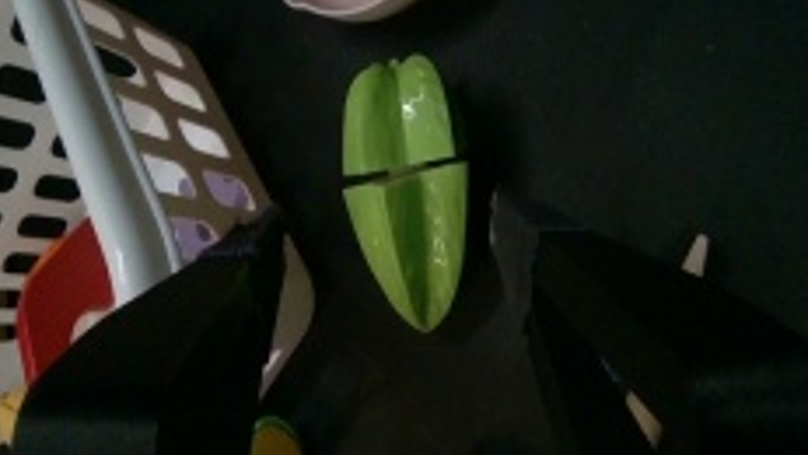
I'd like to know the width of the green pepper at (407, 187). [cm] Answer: 4.7 cm
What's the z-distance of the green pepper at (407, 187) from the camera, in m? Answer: 0.201 m
